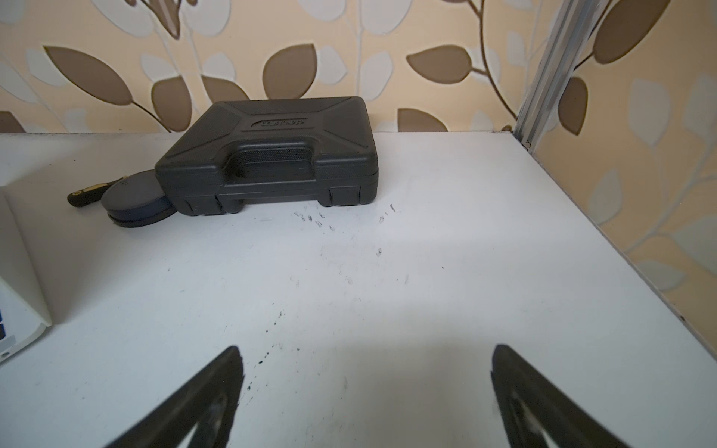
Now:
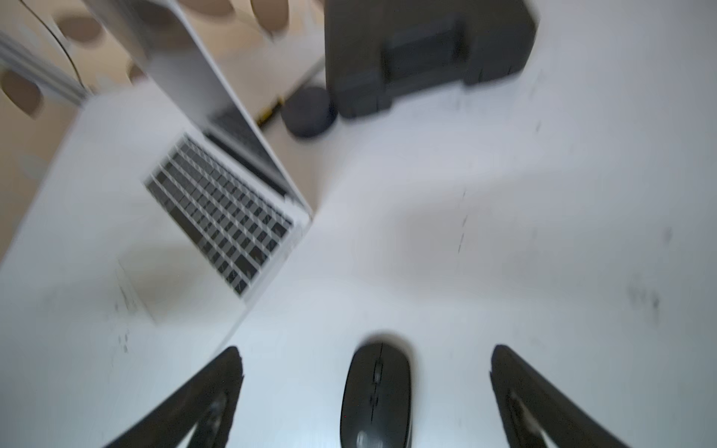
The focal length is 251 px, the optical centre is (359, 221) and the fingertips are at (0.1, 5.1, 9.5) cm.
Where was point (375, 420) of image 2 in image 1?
out of view
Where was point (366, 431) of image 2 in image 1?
out of view
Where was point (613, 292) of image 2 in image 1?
out of view
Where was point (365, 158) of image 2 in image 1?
[180, 259]
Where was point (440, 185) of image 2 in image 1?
[253, 305]
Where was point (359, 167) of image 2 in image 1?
[167, 267]
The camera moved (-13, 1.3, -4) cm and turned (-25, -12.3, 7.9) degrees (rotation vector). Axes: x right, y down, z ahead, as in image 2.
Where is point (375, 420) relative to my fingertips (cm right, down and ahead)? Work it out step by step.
Same point in image 1: out of view, so can't triangulate
Depth ≈ 19.7 cm
Right of the camera ≈ 1.2 cm
Down from the camera ≈ 14.5 cm
From the fingertips = (right, down, depth) − fingertips = (1.2, 14.5, 19.7) − (0.1, 5.1, 9.5) = (1.1, 9.4, 10.2) cm
Would closing now pinch that exact spot? no
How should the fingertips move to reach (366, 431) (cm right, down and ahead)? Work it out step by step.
Same point in image 1: out of view, so can't triangulate
Depth ≈ 19.5 cm
Right of the camera ≈ 0.5 cm
Down from the camera ≈ 15.2 cm
From the fingertips = (right, down, depth) − fingertips = (0.5, 15.2, 19.5) − (0.1, 5.1, 9.5) = (0.4, 10.1, 10.0) cm
Would closing now pinch that exact spot? no
